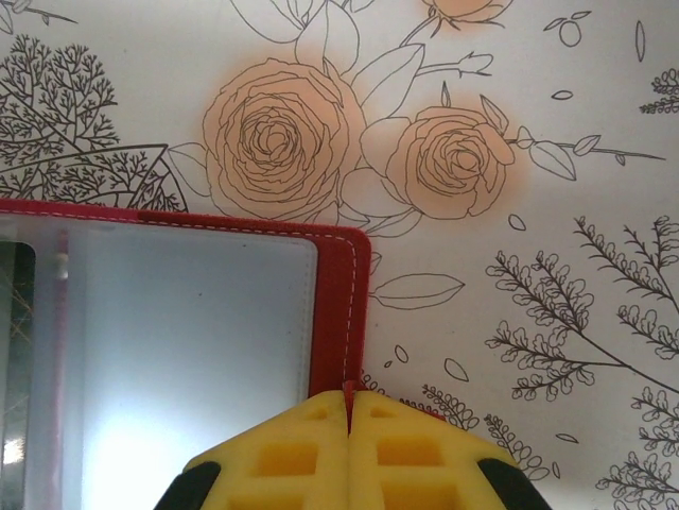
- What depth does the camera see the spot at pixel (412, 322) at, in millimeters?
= 98
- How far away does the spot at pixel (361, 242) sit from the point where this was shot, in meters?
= 0.098
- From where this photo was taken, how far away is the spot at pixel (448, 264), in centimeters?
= 9.7
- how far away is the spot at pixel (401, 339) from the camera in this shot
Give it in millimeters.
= 99
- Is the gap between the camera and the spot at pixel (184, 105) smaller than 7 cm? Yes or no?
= No.
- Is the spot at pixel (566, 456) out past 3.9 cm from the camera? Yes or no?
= Yes.
